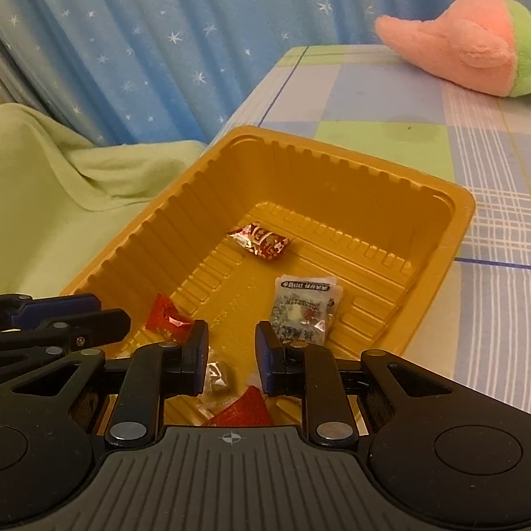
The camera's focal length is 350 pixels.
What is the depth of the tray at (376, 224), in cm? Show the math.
True span ≈ 18.1 cm
Opposite edges: (234, 366), (303, 138)
Apparent span = √((303 - 234)² + (366 - 138)²) = 238 px
Depth = focal length · true span / apparent span = 350 · 18.1 / 238 = 26.6 cm
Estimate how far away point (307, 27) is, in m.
0.571
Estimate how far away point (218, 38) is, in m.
0.678
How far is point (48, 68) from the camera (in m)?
0.878
